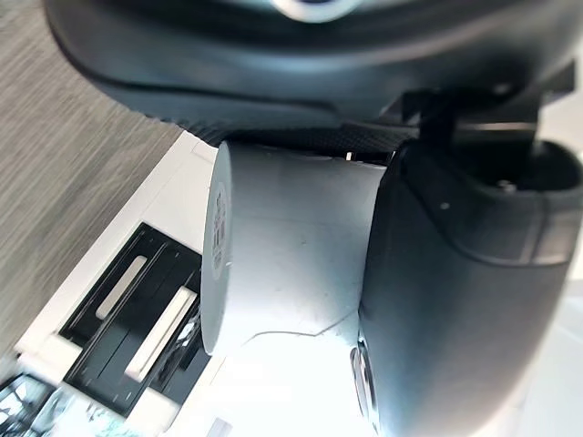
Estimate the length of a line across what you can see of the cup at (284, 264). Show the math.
True size ≈ 5.3 cm
Endpoints: (274, 331), (301, 154)
Size in pixels = sqrt((301 - 274)^2 + (331 - 154)^2) = 179 px
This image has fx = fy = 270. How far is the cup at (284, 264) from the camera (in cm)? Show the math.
Depth = focal length * true size / size in pixels = 270 * 5.3 / 179 = 8.0 cm
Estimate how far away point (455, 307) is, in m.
0.050
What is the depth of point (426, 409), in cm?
6.2
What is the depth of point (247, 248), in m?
0.072
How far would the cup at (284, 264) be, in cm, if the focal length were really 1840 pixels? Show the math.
Depth = focal length * true size / size in pixels = 1840 * 5.3 / 179 = 54.5 cm
